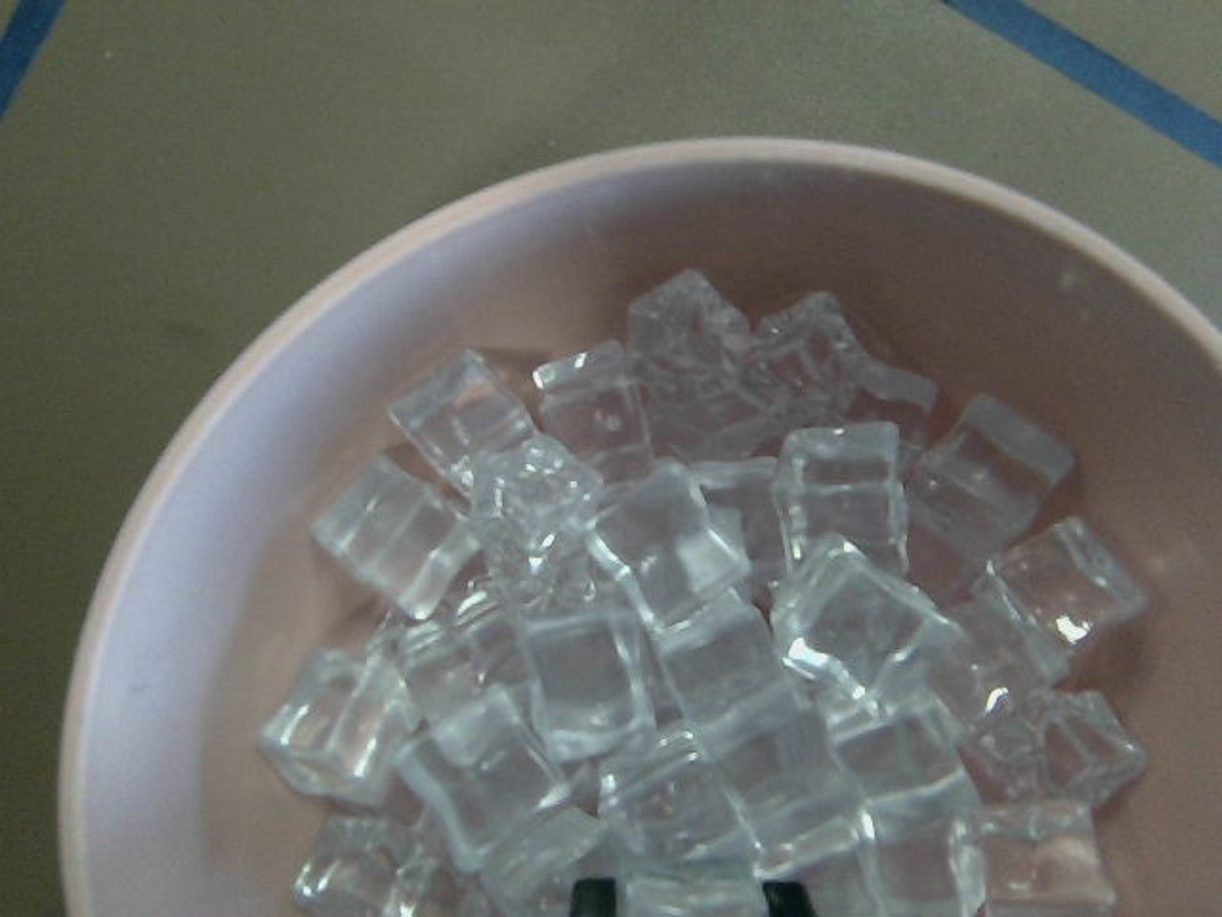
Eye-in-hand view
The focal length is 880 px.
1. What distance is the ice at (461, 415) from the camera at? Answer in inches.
approx. 6.8 inches
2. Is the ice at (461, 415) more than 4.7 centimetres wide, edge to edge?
nope
